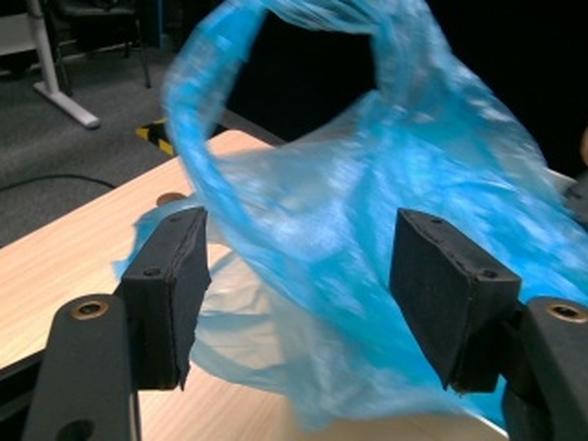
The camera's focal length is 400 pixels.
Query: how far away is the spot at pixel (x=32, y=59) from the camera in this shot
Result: 206.9cm.
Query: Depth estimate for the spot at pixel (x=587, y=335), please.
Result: 6.4cm.
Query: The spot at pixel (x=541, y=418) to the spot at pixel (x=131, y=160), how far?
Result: 178.8cm.
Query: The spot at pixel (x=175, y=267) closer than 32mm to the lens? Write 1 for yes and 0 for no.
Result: 0
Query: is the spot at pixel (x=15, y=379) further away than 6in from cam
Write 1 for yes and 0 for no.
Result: 0
